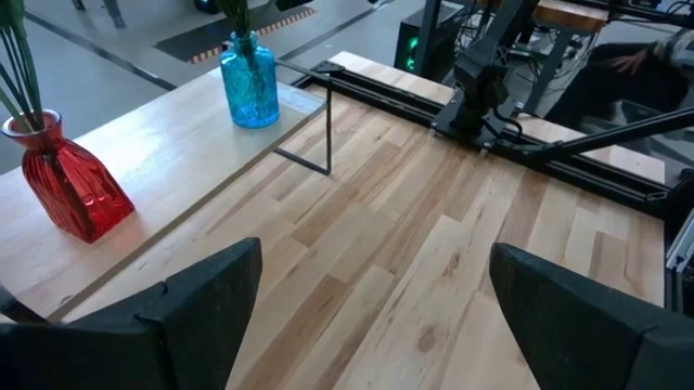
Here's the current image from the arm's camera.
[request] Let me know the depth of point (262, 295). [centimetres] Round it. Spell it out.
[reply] forty-five centimetres
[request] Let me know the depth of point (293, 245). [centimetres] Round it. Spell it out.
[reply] fifty-one centimetres
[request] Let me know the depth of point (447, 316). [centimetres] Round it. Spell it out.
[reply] forty-five centimetres
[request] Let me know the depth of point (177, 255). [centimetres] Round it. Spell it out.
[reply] forty-nine centimetres
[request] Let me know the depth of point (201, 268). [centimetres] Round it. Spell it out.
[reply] eight centimetres
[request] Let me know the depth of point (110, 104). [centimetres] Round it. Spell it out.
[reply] two hundred nineteen centimetres
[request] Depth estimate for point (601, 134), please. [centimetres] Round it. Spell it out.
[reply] fifty-nine centimetres
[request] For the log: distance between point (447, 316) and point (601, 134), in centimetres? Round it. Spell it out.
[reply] forty-two centimetres
